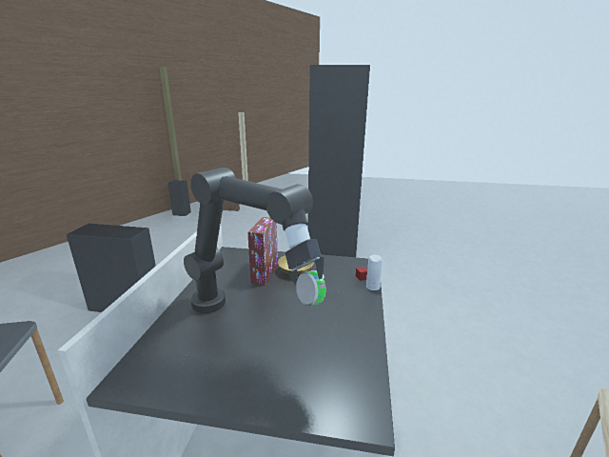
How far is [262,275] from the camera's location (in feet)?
4.33

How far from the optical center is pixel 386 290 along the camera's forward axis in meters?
2.52

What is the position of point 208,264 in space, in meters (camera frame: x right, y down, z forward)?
(-0.317, 0.118, 1.117)

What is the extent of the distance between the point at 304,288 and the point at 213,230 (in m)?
0.37

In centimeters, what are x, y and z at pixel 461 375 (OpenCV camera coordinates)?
(83.2, 77.6, 177.9)

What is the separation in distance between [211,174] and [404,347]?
1.57 metres

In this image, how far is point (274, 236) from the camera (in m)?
1.39

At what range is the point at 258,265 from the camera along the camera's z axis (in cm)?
130.6

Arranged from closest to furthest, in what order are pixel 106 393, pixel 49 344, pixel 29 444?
1. pixel 106 393
2. pixel 29 444
3. pixel 49 344

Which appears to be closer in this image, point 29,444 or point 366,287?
point 366,287

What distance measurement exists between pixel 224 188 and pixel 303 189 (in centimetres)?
22.2

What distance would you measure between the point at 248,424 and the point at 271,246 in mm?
697

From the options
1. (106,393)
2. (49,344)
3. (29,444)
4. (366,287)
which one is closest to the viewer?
(106,393)

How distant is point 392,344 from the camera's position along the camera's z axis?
6.541 feet

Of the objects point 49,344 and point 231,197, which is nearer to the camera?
point 231,197

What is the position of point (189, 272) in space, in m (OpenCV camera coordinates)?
(-0.386, 0.149, 1.135)

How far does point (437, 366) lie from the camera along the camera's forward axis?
1.84 metres

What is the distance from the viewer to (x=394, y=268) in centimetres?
283.8

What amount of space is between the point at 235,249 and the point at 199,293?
47.2 cm

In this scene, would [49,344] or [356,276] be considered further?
[49,344]

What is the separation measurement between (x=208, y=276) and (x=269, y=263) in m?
0.29

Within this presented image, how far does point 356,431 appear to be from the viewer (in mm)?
770

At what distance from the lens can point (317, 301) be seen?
0.84m
